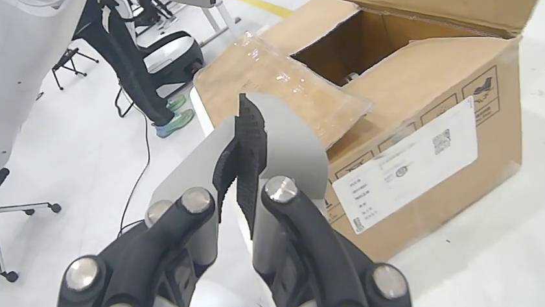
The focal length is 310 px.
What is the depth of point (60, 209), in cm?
206.7
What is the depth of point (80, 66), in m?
4.816
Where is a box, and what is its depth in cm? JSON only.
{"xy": [419, 130], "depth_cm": 23.8}
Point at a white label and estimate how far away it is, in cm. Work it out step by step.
Position in the image: (442, 147)
Edge pixels: (344, 209), (476, 126)
Span in pixels = sqrt((476 - 344)^2 + (209 - 126)^2) = 156 px
Physical span ≈ 13.2 cm
Distance from the camera = focal length * physical span / span in pixels = 310 * 13.2 / 156 = 26.2 cm
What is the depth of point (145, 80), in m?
1.860
